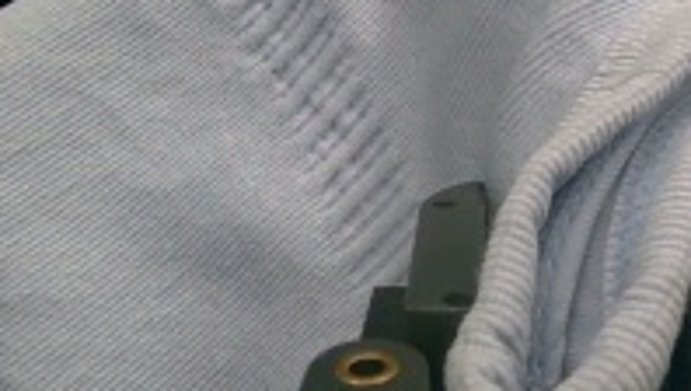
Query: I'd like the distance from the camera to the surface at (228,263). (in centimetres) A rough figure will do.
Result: 10 centimetres
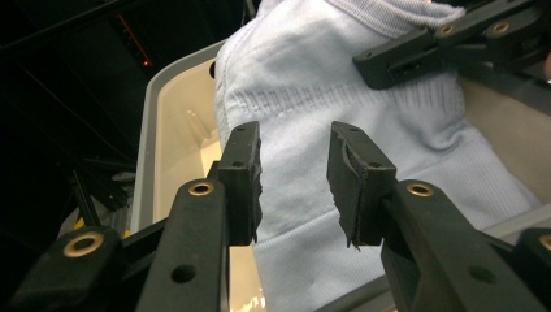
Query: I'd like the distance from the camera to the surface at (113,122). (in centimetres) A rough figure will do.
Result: 124 centimetres
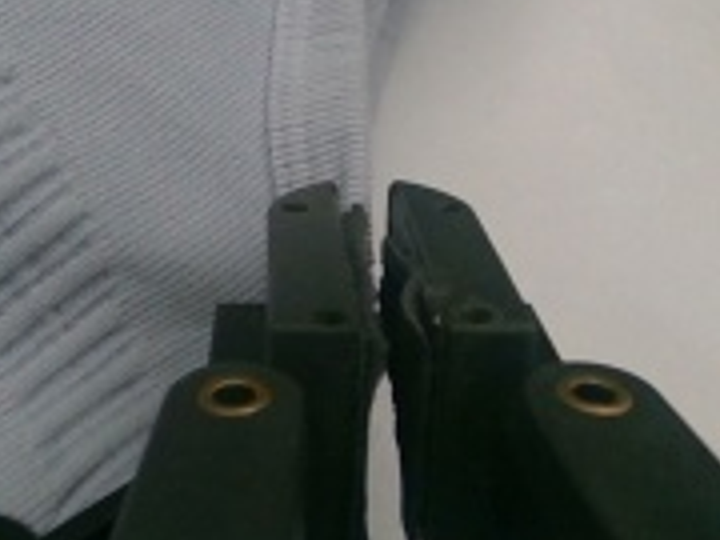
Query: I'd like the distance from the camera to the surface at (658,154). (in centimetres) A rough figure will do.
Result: 22 centimetres
